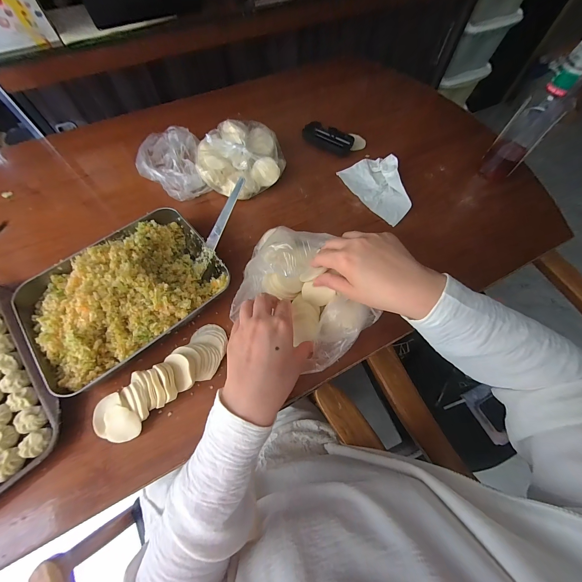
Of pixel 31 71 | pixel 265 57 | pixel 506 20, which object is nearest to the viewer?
pixel 31 71

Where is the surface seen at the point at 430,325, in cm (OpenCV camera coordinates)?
(14.2, 3.5, 25.8)

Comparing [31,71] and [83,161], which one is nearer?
[31,71]

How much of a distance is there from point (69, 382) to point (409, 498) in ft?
1.33

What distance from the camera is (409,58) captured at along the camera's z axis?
3.425 ft

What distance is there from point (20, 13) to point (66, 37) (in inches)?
2.73

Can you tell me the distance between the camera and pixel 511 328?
25.7cm

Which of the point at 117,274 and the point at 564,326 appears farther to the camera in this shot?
the point at 564,326

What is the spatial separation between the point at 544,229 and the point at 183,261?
63.9cm

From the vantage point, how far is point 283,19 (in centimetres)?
72.5

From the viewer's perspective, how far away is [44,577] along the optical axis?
37.9 cm

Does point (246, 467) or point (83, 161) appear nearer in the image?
point (246, 467)

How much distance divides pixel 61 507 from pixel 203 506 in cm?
20.6

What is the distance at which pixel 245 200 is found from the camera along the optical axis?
0.48 m

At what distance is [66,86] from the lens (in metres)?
0.62

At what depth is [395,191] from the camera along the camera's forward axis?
48.8 centimetres

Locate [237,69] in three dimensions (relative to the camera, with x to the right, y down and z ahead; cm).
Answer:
(-15.6, -65.3, 75.1)

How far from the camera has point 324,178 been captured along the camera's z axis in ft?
1.70

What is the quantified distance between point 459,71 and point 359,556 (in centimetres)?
173.9

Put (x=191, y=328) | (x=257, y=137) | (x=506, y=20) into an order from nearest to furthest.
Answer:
(x=191, y=328) < (x=257, y=137) < (x=506, y=20)

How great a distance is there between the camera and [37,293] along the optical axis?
1.215 feet

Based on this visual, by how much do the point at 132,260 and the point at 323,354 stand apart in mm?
284

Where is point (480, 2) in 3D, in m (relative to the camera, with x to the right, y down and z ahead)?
(0.704, -1.071, 0.944)
